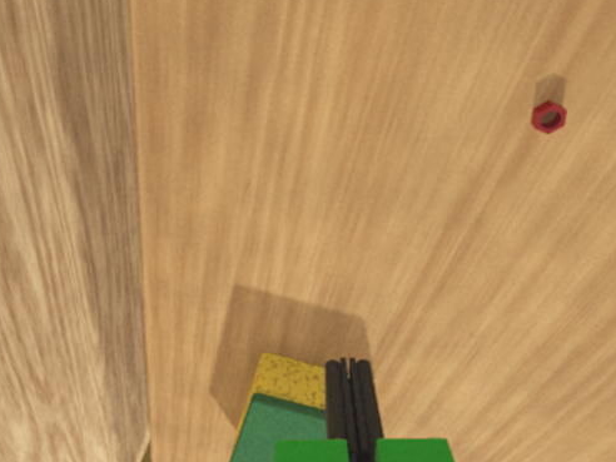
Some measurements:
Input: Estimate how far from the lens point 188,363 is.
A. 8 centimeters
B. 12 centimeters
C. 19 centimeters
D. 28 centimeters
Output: D.
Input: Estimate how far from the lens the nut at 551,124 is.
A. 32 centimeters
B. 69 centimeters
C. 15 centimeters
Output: C.
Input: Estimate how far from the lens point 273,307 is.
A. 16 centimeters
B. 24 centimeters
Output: B.
